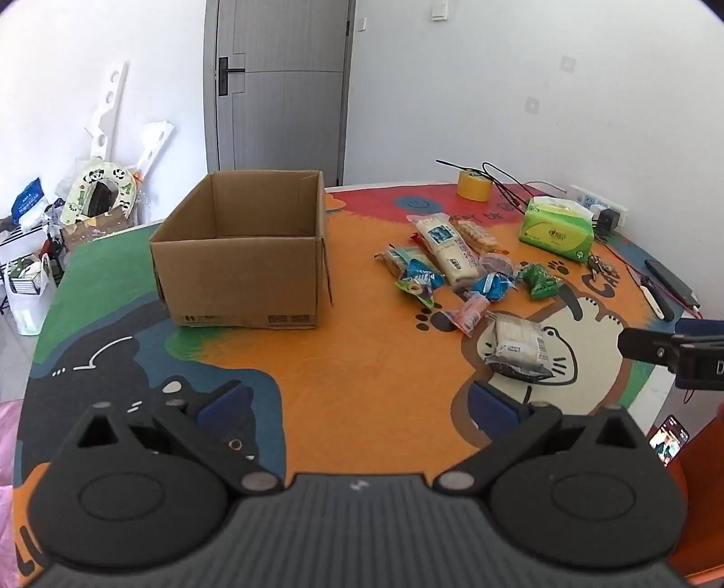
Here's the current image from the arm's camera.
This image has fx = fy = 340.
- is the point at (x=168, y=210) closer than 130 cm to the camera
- No.
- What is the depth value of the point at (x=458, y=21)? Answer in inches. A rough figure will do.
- 37 in.
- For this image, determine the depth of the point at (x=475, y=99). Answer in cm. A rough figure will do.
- 104 cm.
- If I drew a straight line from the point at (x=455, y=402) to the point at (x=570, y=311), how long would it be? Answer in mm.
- 246 mm.
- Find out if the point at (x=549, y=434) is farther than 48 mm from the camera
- Yes.
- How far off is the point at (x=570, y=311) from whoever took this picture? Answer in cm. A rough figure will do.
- 39 cm.
